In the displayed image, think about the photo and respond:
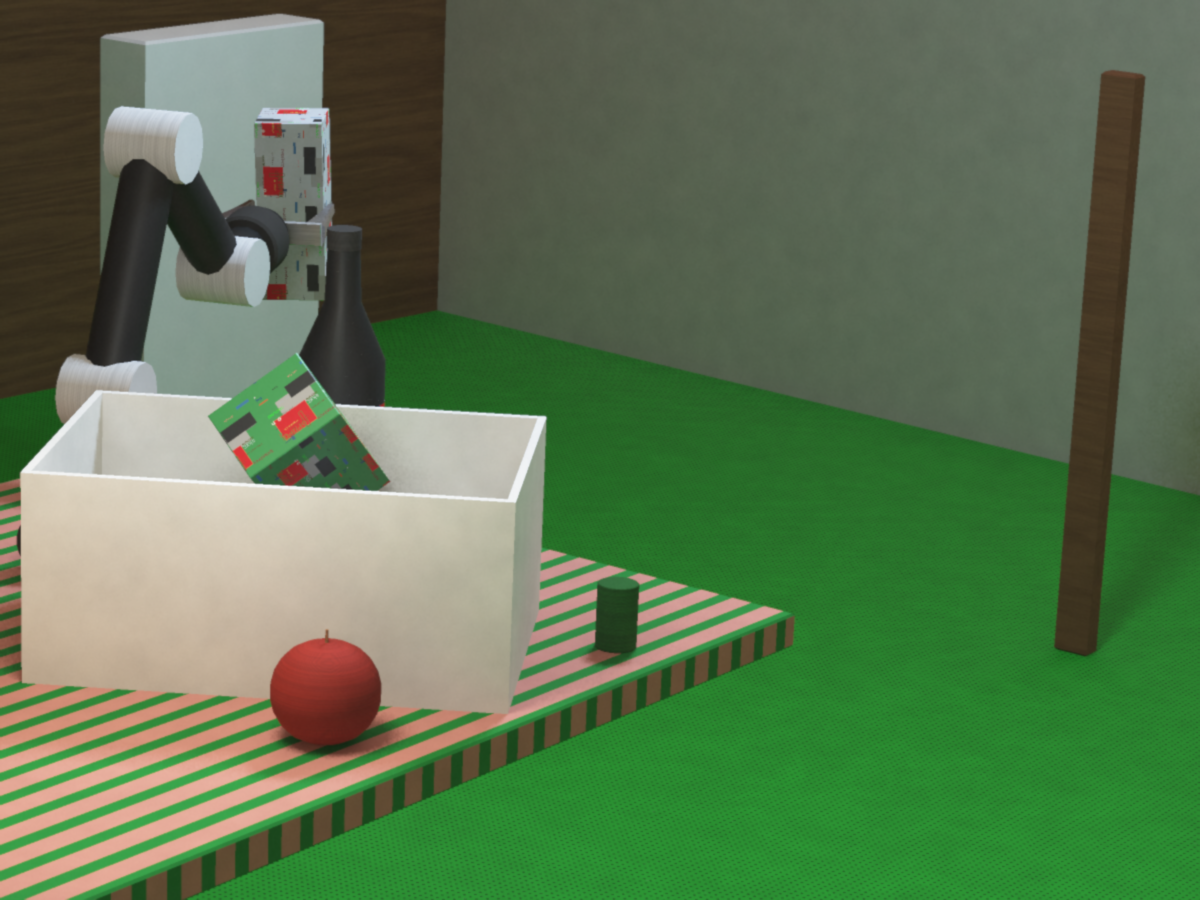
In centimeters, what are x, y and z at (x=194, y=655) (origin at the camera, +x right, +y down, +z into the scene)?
(-31.3, 15.9, 251.7)

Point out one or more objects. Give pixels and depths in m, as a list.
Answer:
- cylinder [616,614]: 2.652 m

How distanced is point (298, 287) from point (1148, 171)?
255.9 cm

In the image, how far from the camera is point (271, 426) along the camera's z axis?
8.371 feet

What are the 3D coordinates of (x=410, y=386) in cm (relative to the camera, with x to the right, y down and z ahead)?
(-36.0, -12.1, 618.9)

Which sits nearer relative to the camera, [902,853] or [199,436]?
[199,436]

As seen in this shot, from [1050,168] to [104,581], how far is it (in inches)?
138.36

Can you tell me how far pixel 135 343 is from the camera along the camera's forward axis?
3.020 metres

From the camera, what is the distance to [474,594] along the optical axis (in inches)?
97.92

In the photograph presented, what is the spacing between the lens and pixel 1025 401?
5.884 meters

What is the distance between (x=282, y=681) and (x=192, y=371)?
2.023m

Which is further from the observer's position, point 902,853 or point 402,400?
point 402,400

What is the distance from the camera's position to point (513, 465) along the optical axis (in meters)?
2.722

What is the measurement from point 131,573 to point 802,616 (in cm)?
251.7

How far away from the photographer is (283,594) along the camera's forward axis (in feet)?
8.197

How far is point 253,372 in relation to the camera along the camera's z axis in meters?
4.480

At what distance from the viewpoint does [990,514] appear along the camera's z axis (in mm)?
5506

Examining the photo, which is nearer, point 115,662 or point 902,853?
point 115,662
